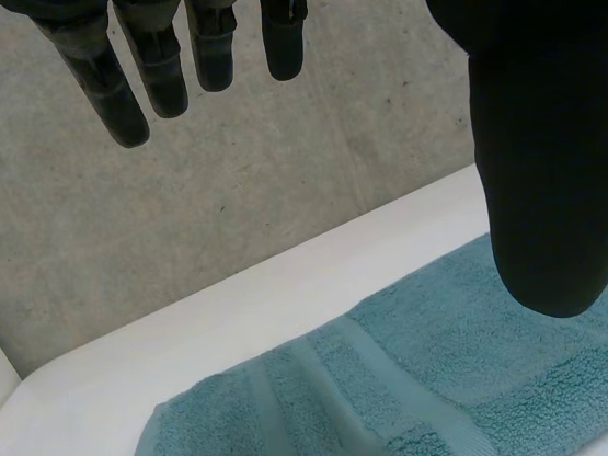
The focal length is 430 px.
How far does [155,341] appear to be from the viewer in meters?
0.583

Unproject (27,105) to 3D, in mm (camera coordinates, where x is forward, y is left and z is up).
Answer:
(532, 345, 153)

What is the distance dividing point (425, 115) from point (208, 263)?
388mm

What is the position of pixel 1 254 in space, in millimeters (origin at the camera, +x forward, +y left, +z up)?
(533, 383, -34)

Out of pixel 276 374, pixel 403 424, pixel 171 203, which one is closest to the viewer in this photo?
pixel 403 424

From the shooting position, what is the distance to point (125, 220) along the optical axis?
56.4 cm

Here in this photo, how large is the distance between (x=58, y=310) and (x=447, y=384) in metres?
0.486

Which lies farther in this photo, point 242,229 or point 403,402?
point 242,229

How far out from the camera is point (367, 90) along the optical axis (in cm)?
63.2

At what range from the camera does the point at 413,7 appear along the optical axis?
2.103 feet

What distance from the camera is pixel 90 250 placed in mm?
556

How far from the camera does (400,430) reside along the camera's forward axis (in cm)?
30.5

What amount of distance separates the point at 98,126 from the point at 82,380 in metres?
0.338

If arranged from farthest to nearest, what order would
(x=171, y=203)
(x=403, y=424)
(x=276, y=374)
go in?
(x=171, y=203) > (x=276, y=374) > (x=403, y=424)

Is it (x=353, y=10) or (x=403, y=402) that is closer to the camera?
(x=403, y=402)

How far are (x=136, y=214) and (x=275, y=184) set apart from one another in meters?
0.192

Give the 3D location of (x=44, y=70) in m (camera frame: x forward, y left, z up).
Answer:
(0.535, 0.325, 0.197)

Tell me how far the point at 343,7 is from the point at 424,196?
297 millimetres

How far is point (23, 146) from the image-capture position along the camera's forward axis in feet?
1.749

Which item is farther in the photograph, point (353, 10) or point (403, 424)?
point (353, 10)

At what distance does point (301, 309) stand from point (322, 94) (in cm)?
30.3

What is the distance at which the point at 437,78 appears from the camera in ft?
2.150

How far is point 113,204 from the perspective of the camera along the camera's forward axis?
0.560 meters
